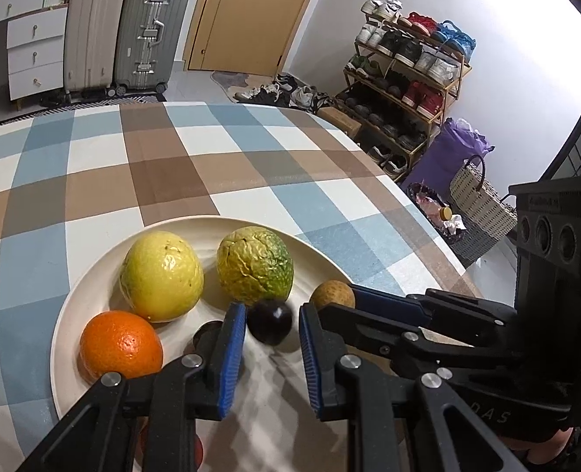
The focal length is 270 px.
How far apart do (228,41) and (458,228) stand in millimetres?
2174

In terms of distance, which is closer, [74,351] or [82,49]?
[74,351]

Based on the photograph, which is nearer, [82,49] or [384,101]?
[82,49]

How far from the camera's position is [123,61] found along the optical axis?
1.032 metres

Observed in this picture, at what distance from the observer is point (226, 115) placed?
1.154 feet

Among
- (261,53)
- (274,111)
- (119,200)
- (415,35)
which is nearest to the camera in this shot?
(119,200)

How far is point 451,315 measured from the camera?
138 millimetres

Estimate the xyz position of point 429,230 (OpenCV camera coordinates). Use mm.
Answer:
(201, -8, 351)

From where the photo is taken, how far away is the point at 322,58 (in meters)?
2.010

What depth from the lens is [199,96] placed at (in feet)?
4.898

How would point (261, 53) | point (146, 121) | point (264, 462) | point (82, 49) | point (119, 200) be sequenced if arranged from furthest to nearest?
point (261, 53)
point (82, 49)
point (146, 121)
point (119, 200)
point (264, 462)

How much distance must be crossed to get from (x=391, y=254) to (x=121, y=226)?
25.9cm

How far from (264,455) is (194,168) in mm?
249

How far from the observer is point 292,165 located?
0.318 metres

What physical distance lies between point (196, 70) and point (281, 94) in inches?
35.44

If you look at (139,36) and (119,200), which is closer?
(119,200)

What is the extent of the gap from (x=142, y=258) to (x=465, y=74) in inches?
73.44

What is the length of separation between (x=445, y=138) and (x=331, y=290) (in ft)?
4.518

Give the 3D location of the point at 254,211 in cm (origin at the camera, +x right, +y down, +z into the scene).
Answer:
(-3.2, -2.2, 24.0)

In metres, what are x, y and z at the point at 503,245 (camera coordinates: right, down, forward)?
(1.759, 0.071, 1.694)

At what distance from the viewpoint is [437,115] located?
4.073ft

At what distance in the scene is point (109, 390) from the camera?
0.057 m

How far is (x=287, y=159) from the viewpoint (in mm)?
324
